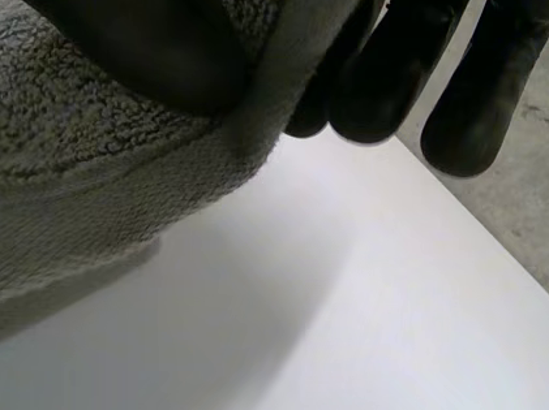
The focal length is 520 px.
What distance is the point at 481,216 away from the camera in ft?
1.620

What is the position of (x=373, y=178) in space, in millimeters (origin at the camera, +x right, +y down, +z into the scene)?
(81, -21, 414)

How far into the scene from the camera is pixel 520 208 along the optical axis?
18.74 inches

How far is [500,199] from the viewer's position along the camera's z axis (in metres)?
0.482

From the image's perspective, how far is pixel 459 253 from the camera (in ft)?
1.385

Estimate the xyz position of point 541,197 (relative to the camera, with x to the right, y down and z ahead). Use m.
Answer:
(0.249, -0.007, 0.465)

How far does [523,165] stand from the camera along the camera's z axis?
0.463 m

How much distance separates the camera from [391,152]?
464mm

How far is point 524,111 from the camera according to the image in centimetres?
44.8

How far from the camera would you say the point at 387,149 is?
1.525 feet

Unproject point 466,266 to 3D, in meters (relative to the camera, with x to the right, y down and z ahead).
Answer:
(0.157, 0.050, 0.415)

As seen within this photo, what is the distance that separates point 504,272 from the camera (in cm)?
45.3
